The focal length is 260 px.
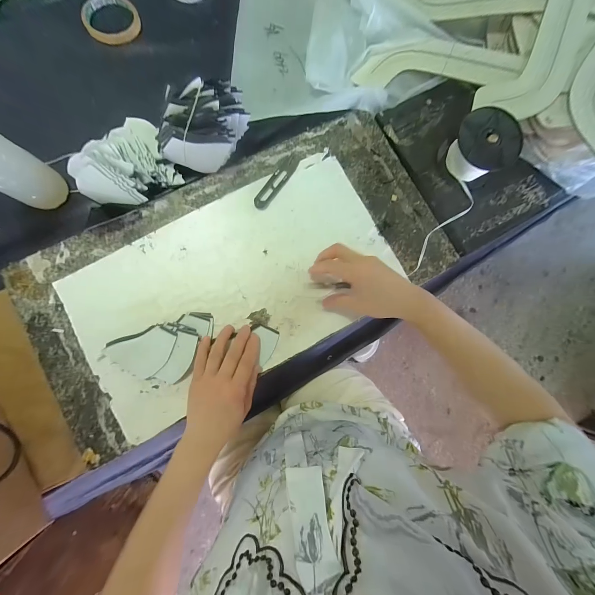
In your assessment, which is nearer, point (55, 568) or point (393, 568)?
point (393, 568)

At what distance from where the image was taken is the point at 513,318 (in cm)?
123.9

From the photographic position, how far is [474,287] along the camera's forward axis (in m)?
1.23

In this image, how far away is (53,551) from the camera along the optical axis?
1.770 ft

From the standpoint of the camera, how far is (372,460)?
0.24 meters

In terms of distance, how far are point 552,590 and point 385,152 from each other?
1.602ft

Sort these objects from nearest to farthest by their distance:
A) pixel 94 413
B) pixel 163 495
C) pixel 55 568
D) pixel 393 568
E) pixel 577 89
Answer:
1. pixel 393 568
2. pixel 163 495
3. pixel 94 413
4. pixel 577 89
5. pixel 55 568

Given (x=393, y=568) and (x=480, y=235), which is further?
(x=480, y=235)

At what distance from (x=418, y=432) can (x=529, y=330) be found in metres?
0.74

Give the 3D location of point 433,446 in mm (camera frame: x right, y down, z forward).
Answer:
(577, 630, 1104)

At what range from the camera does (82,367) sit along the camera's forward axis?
1.149 feet

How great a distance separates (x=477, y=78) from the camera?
0.42 meters

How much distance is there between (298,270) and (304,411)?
0.818ft

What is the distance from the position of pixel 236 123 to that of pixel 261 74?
16.7 cm

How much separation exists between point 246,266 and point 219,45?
1.327 feet

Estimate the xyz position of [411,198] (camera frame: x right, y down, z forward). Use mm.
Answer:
(183, -160, 420)

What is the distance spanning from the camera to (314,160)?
414 mm

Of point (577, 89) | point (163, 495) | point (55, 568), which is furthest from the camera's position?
point (55, 568)

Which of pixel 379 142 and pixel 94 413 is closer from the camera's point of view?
pixel 94 413

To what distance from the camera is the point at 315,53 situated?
1.383ft

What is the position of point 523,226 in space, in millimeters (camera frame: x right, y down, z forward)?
(515, -161, 593)

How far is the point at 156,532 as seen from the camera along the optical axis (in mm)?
285

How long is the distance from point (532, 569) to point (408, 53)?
2.117 feet
